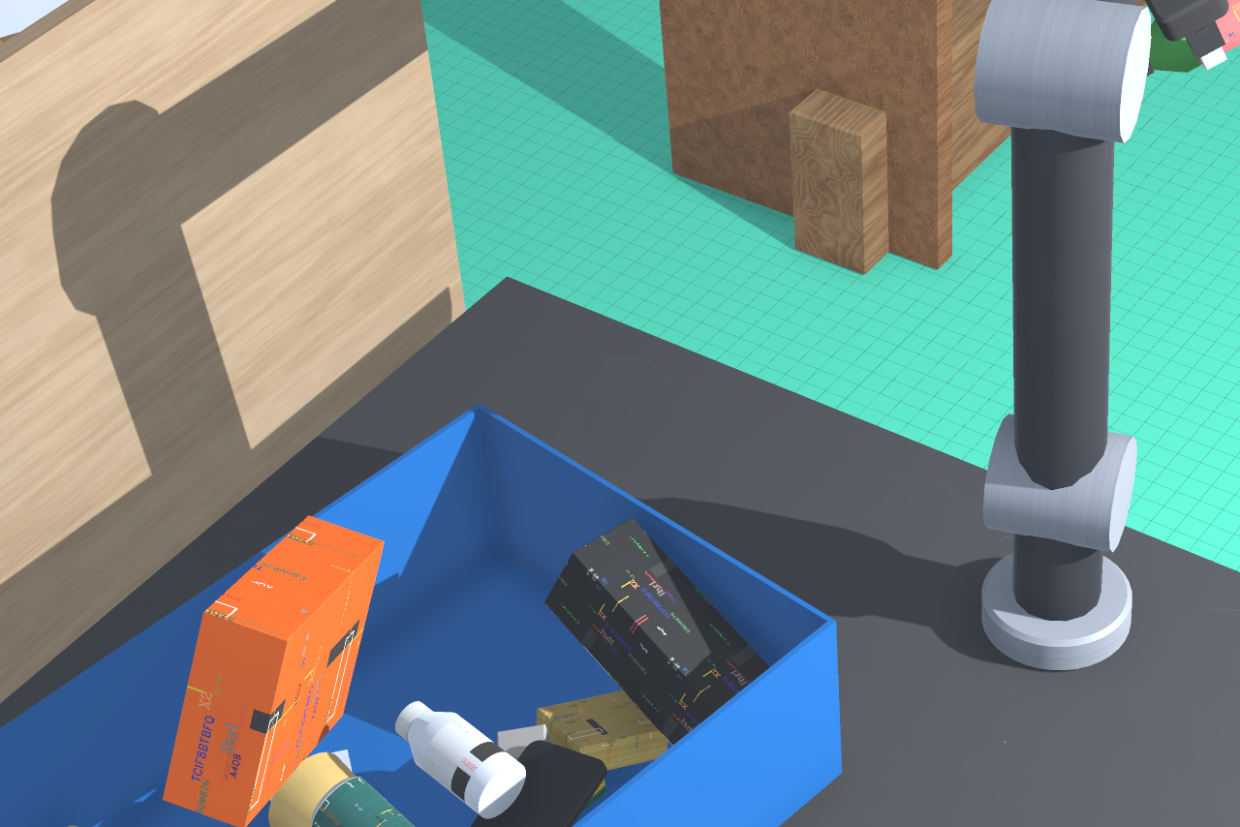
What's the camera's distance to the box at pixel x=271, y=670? Approximately 1.96 m.
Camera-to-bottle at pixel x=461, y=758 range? Approximately 2.06 m.
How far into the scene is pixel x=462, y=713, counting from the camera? Approximately 2.28 m.
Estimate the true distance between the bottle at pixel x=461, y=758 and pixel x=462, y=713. Approximately 0.21 m.
